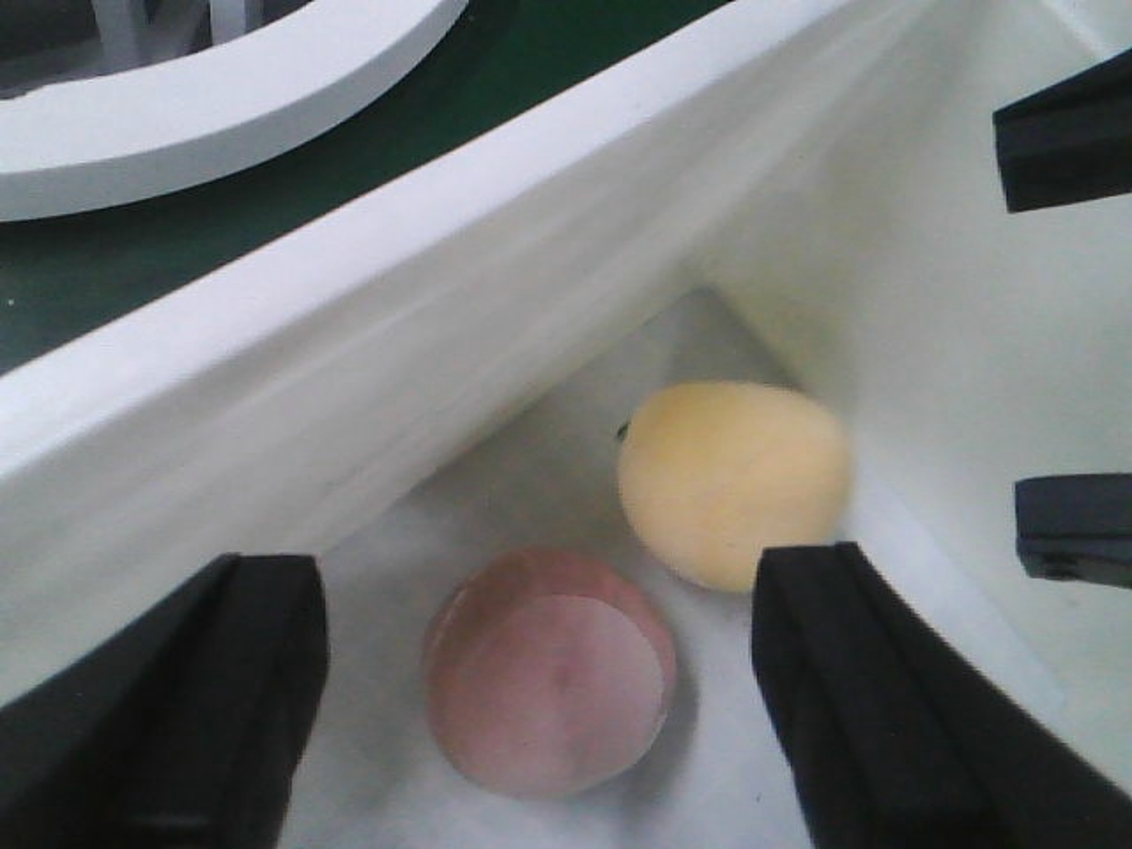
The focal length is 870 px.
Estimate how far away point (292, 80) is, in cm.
32.9
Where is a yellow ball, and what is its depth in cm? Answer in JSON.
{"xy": [733, 469], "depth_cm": 29.7}
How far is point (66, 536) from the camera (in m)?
0.118
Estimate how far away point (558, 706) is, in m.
0.285
